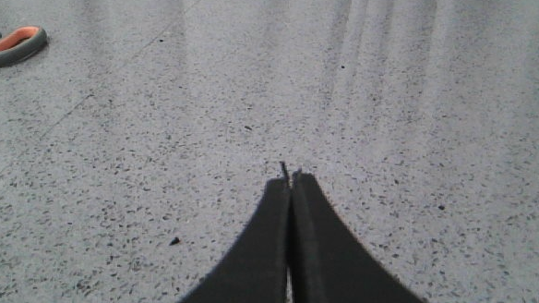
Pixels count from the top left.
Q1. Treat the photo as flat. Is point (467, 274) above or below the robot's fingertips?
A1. below

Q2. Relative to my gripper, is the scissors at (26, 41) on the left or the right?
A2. left

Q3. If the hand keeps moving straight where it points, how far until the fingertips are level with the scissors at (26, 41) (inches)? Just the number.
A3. 11.4

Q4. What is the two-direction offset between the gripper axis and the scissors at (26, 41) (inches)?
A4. left: 9.0, down: 1.2

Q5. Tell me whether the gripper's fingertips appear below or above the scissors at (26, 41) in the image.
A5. below

